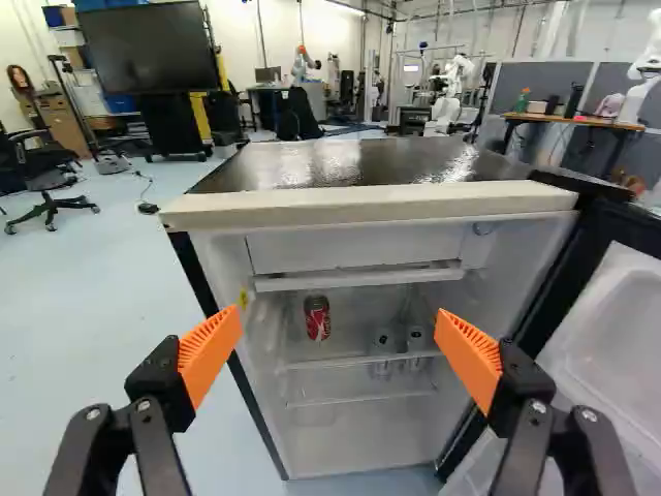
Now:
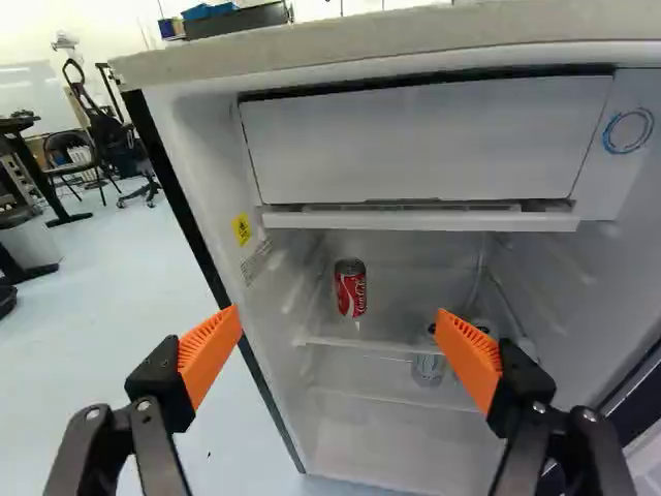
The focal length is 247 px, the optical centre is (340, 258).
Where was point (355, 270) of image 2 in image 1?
[321, 304]
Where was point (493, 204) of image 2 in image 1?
[416, 264]
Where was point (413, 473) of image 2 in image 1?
[377, 453]
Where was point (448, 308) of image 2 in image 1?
[390, 315]
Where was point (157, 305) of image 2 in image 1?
[91, 350]
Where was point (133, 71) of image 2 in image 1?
[183, 222]
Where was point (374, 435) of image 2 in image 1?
[343, 431]
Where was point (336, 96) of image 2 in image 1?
hidden
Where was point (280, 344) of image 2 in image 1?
[267, 377]
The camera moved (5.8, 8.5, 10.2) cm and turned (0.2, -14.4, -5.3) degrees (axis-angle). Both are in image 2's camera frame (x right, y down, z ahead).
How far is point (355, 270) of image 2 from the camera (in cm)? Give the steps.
In image 1: (321, 304)
Lens distortion: small
With the camera's turn undone = (321, 304) rotated by (-0.2, 14.4, 5.3) degrees = (379, 306)
Shift in y = 306 - 270 = 36 px
Pixels from centre = 306 - 258 = 48 px
Depth = (focal length * move down - pixels from centre * move ahead) / shift = (247 * 8.5 - 48 * 10.2) / 36 = (2099.5 - 489.6) / 36 = 1609.9 / 36 = 44.7 cm
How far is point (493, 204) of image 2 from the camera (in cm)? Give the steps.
In image 1: (416, 264)
Lens distortion: small
With the camera's turn undone = (416, 264) rotated by (-0.2, 14.4, 5.3) degrees = (490, 277)
Shift in y = 277 - 204 = 73 px
Pixels from centre = 277 - 258 = 19 px
Depth = (focal length * move down - pixels from centre * move ahead) / shift = (247 * 8.5 - 19 * 10.2) / 73 = (2099.5 - 193.8) / 73 = 1905.7 / 73 = 26.1 cm
